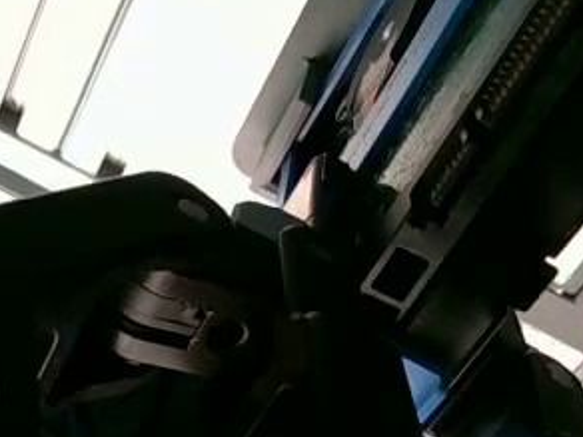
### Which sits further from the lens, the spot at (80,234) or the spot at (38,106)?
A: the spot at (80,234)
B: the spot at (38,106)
B

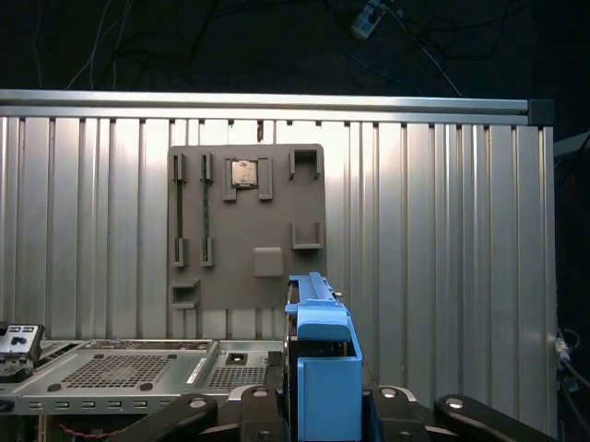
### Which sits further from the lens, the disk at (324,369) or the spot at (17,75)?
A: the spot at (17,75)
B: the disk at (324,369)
A

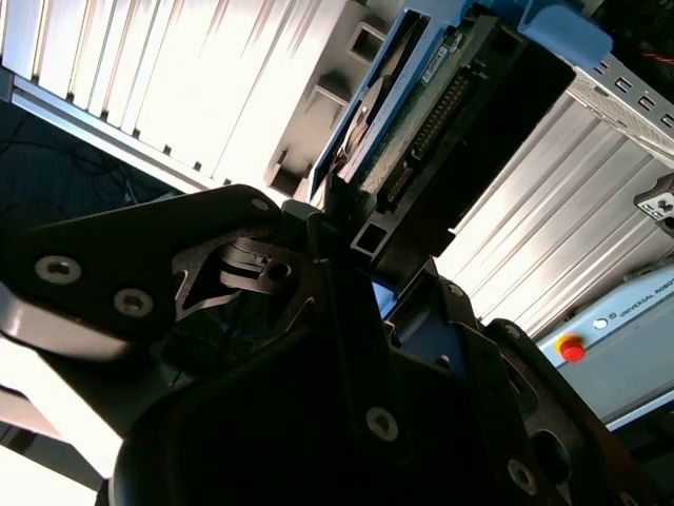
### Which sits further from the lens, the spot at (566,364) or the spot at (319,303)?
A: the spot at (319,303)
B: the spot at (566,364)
B

